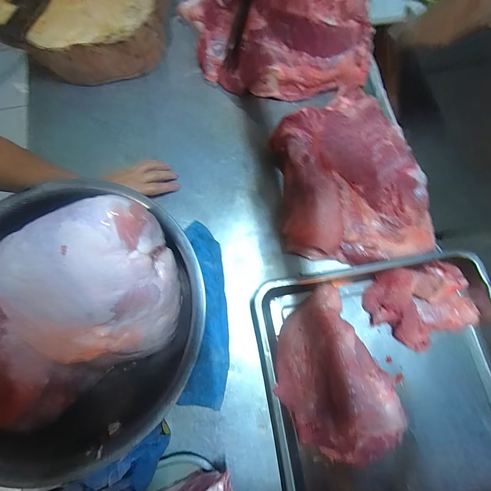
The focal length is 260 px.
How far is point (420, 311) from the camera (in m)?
0.424
